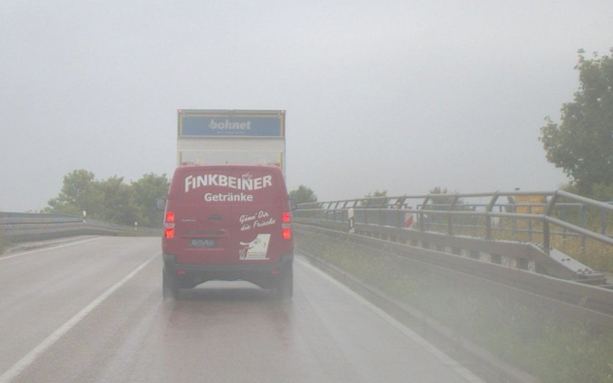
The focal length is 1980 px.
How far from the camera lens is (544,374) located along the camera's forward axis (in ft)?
51.3

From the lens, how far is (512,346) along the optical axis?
1687 cm

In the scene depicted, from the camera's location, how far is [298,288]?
2696 centimetres

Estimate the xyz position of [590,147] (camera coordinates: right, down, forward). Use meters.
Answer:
(8.45, -1.29, 59.54)

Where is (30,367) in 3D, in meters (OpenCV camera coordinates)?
(-2.29, 1.45, 16.40)

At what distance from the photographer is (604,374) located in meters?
13.9

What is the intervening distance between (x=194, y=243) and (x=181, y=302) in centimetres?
98

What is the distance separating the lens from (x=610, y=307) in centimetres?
1606

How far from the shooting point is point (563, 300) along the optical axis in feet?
57.7

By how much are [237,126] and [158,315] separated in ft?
73.1

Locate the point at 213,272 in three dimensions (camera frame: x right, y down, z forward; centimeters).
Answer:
(-126, 109, 2686)

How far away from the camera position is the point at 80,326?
2135cm

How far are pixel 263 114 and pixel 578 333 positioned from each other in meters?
28.6

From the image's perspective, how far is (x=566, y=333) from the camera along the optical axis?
1713cm

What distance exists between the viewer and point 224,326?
2176 cm

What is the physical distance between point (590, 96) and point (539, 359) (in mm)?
44366
